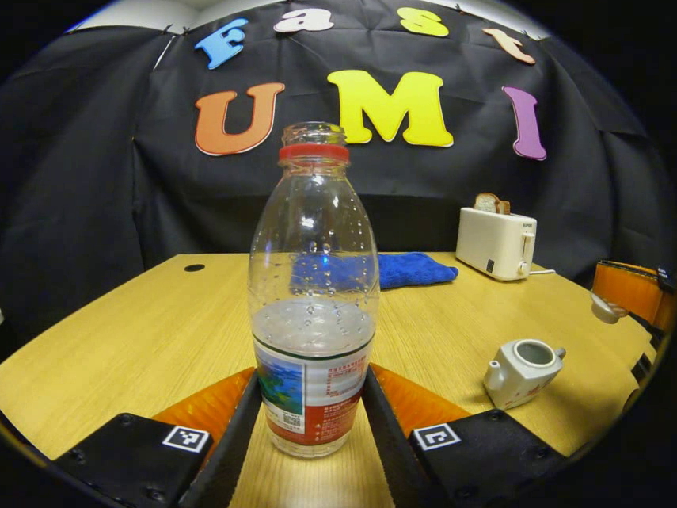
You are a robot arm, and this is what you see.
Query: How far into the scene is point [340, 328], counting from the camera (cm)?
Result: ~10 centimetres
Query: Which one's nearer, point [319, 171] or point [362, 391]?
Result: point [319, 171]
Query: Nearer to camera: point [322, 171], or point [472, 427]?
Result: point [472, 427]
Query: Which is the more faraway one, point [308, 173] or point [406, 146]?
Result: point [406, 146]
Query: In three-dimensional space, how far apart are point [322, 171] and point [472, 427] (cm)?
Result: ~13 centimetres
Query: Checking: how far is point [308, 173] from point [362, 391] (cm)?
Result: ~13 centimetres
